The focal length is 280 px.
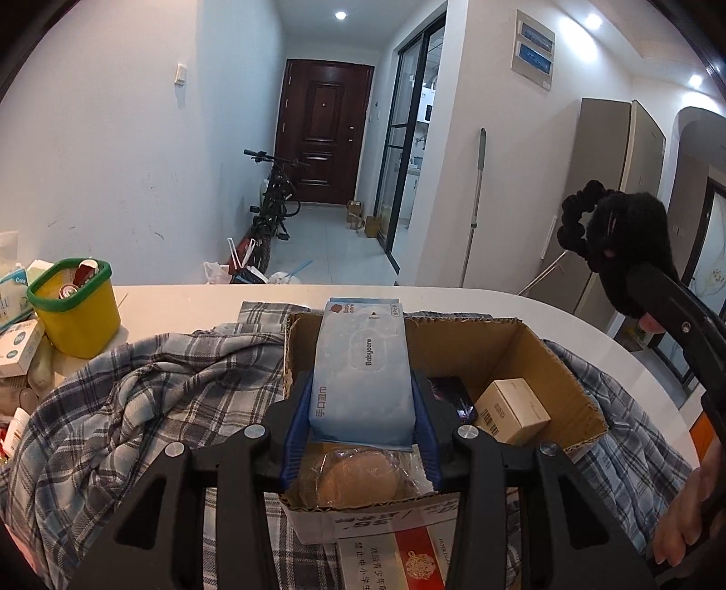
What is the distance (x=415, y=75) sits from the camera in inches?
68.83

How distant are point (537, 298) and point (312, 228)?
2318 millimetres

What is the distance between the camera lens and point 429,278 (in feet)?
5.30

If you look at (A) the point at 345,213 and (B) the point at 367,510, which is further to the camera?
(A) the point at 345,213

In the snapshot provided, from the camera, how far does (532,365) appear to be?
21.3 cm

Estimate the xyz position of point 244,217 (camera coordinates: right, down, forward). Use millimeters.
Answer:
(-1057, -794, 2246)

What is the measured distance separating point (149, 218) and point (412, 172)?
2.10 metres

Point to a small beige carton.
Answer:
(512, 410)

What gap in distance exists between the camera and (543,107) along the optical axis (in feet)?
3.54

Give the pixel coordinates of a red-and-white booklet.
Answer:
[399,558]

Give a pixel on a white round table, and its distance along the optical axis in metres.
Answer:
[204, 300], 0.351 metres

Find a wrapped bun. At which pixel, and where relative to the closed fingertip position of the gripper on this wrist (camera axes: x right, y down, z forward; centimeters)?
[354,476], offset (-0.4, 6.1, 0.6)

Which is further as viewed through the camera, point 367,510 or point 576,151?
point 576,151

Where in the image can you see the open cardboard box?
(544,344)

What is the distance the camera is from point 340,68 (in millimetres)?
2770

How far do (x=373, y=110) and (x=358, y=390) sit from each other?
3.90 metres

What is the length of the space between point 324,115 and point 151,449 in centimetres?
407.8

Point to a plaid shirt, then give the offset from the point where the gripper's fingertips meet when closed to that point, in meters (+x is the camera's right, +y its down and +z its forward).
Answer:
(135, 399), offset (-0.188, 0.042, 0.034)

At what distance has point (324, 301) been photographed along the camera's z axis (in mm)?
393

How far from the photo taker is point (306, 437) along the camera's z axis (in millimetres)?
92

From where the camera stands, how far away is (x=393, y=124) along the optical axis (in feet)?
7.85

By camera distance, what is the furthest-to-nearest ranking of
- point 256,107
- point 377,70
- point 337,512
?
point 377,70 → point 256,107 → point 337,512

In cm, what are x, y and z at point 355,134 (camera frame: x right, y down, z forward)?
(-10.2, -240.7, 337.6)
